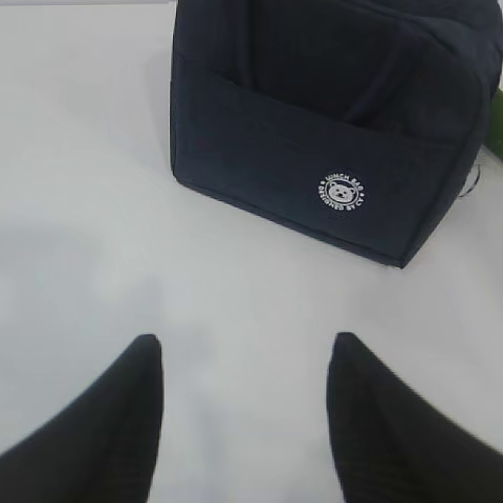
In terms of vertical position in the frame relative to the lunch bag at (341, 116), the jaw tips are further down.
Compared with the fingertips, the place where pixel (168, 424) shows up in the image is lower.
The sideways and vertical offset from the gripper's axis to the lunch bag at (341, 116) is 66 mm to the right and 23 mm up.
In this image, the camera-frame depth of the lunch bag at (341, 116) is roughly 342 mm.
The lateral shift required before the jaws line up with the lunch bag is 66 mm to the right.
